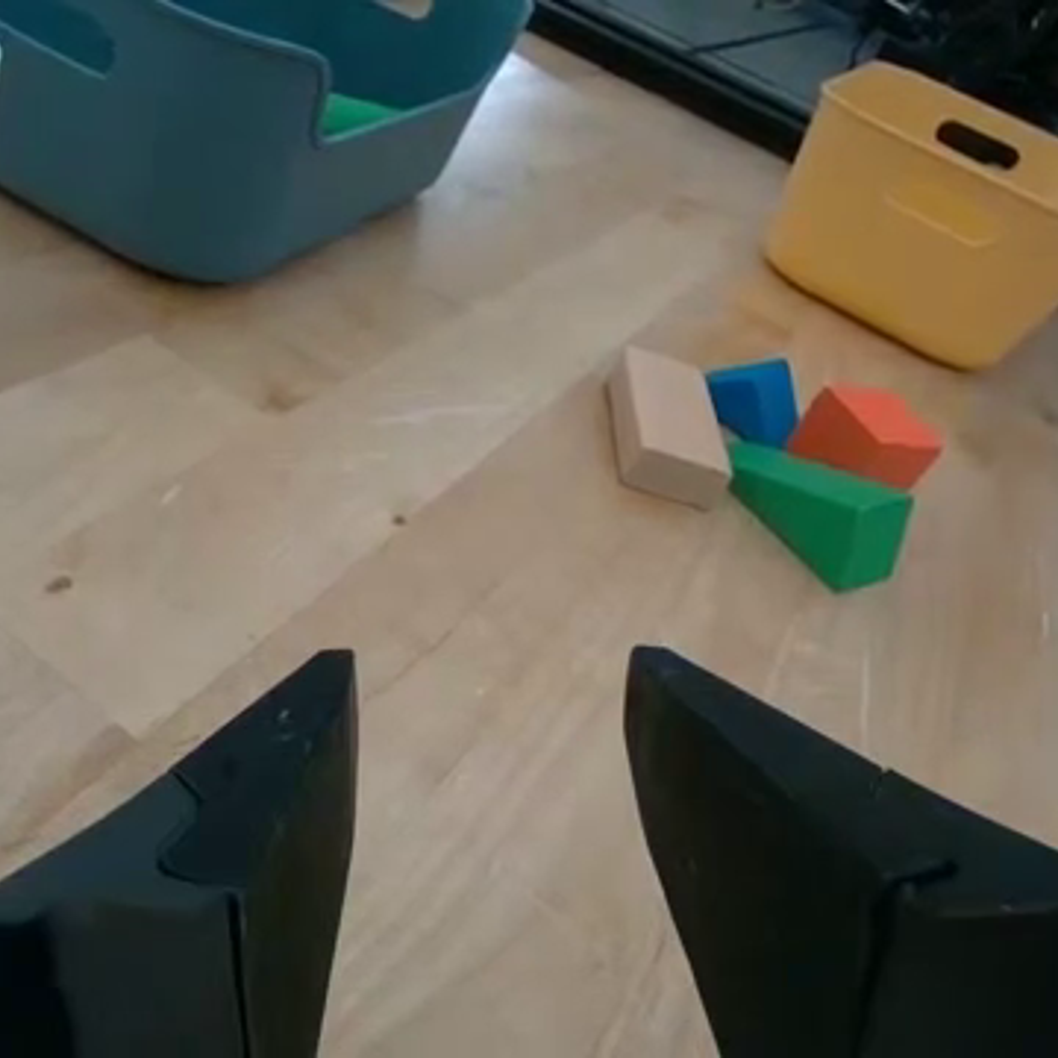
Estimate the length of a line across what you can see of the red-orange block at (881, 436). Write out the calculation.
Real size ~ 4.1 cm
Opposite edges: (807, 412), (939, 455)
Size in pixels = sqrt((939 - 807)**2 + (455 - 412)**2) = 139 px
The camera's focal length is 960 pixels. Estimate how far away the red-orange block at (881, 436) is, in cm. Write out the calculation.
Depth = focal length * real size / size in pixels = 960 * 4.1 / 139 = 28.3 cm
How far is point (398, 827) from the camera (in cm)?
17.1
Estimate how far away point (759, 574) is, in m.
0.265
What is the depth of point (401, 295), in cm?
32.1
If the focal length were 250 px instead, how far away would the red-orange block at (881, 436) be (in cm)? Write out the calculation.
Depth = focal length * real size / size in pixels = 250 * 4.1 / 139 = 7.4 cm
